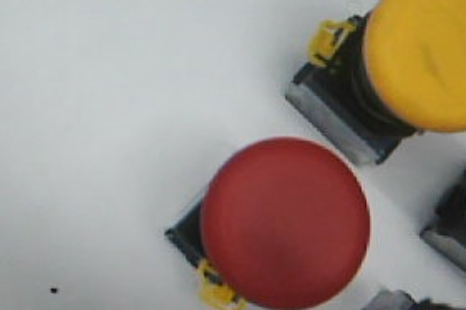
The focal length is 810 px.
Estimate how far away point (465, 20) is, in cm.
18.7
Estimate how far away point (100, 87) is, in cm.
25.3
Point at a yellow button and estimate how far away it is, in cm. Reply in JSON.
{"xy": [445, 40], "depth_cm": 18.6}
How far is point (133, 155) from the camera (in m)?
0.25
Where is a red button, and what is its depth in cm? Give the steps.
Location: (284, 211)
Endpoints: (225, 164), (346, 284)
Size in the image = √((346 − 225)² + (284 − 164)²) = 170 px
Actual size ≈ 3.8 cm
Distance from the camera = focal length × actual size / size in the image = 810 × 3.8 / 170 = 18.1 cm
